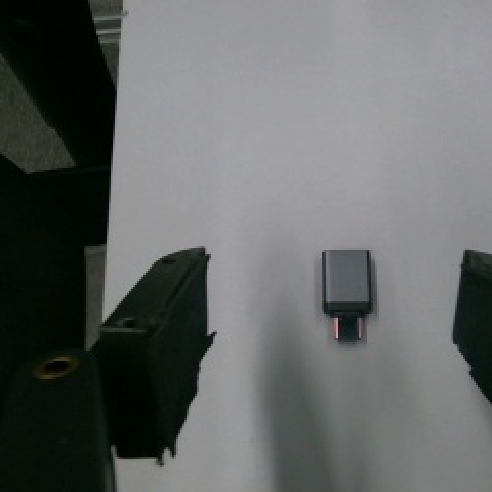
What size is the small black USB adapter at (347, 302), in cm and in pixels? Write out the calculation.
True size ≈ 2.7 cm
Edges: (347, 251), (347, 341)
Apparent size = 341 - 251 = 90 px
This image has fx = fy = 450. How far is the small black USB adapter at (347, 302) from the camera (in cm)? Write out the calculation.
Depth = focal length · true size / apparent size = 450 · 2.7 / 90 = 13.5 cm
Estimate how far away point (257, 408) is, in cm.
12.8
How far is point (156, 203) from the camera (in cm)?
15.2
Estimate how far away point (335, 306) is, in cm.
12.8
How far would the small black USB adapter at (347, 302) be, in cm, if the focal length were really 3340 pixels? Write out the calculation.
Depth = focal length · true size / apparent size = 3340 · 2.7 / 90 = 100.2 cm
